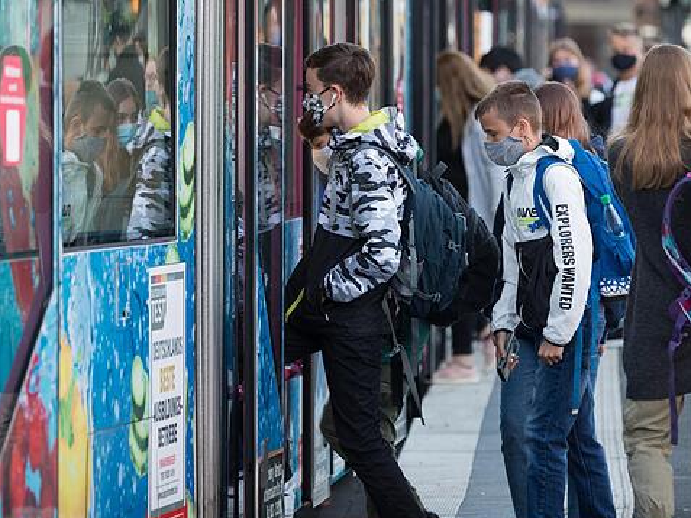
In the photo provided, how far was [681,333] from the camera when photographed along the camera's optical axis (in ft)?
38.4

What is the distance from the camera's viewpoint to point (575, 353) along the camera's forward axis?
11.9 meters

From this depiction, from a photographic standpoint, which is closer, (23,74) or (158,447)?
(23,74)

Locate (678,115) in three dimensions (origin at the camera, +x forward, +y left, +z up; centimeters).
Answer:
(1172, -97, 42)

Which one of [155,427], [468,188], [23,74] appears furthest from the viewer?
[468,188]

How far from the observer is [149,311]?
35.2 ft

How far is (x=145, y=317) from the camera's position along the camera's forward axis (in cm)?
1067

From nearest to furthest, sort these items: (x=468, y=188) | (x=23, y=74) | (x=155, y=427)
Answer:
(x=23, y=74) < (x=155, y=427) < (x=468, y=188)

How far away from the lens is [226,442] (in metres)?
12.1

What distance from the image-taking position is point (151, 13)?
10.9m

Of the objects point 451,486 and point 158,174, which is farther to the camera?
point 451,486

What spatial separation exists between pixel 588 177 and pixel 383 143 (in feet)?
2.38

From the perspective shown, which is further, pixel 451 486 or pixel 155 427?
pixel 451 486

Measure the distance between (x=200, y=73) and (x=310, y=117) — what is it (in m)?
0.50

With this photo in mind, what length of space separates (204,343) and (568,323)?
1058mm

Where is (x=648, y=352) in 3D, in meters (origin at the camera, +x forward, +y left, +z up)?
(11.86, -0.89, -0.27)

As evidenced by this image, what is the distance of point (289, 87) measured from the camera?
13075 millimetres

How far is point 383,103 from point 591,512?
5197mm

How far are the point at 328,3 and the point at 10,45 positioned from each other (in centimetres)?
592

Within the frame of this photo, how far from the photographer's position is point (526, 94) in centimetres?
1230

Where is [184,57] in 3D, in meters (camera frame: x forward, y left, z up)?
(11.18, 0.45, 0.56)

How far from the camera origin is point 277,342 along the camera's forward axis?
41.8ft

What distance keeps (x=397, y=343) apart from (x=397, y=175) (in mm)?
623
